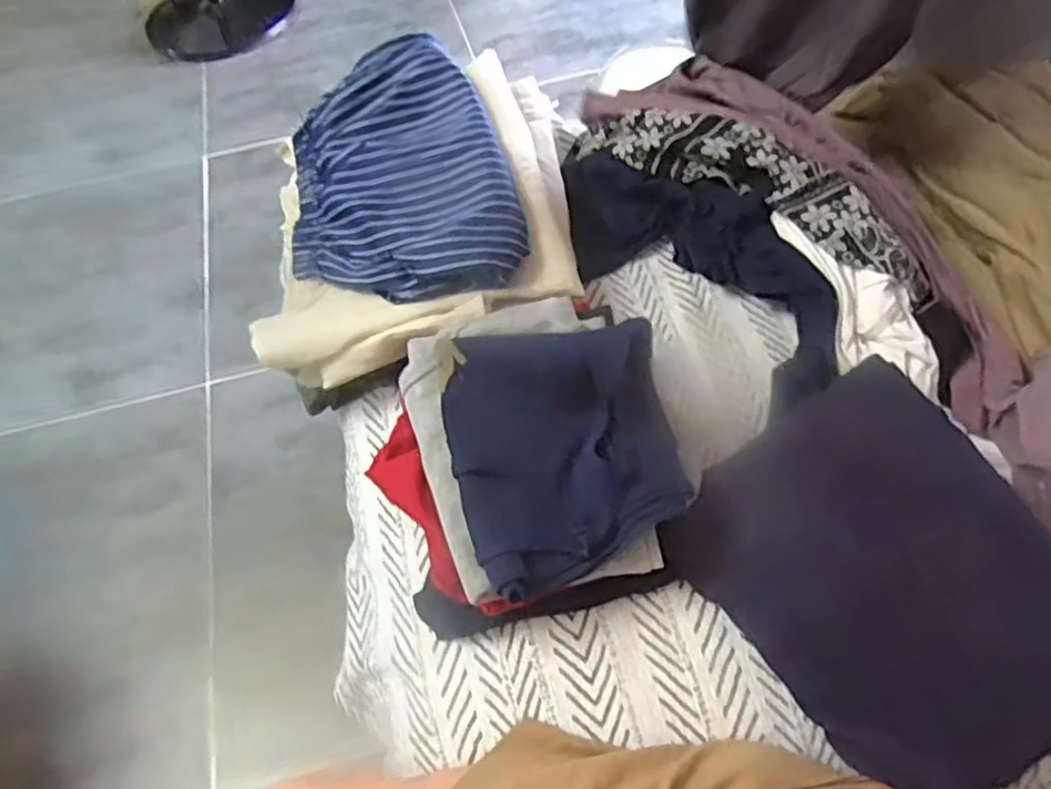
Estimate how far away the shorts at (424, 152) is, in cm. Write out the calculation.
Edge pixels: (411, 33), (409, 304)
True size ≈ 23.4 cm
Apparent size = √((411 − 409)² + (304 − 33)²) = 271 px
Focal length ≈ 740 px
Distance from the camera = focal length × true size ÷ apparent size = 740 × 23.4 ÷ 271 = 63.9 cm
